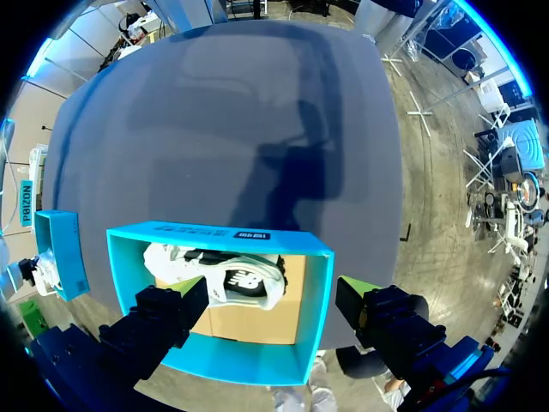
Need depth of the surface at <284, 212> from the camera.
Looks like 35.7 cm.
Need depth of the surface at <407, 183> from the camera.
Looks like 115.7 cm.
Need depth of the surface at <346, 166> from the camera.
Looks like 35.4 cm.
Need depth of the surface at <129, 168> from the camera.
Looks like 35.0 cm.
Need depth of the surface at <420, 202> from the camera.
Looks like 116.4 cm.
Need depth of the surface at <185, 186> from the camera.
Looks like 35.4 cm.
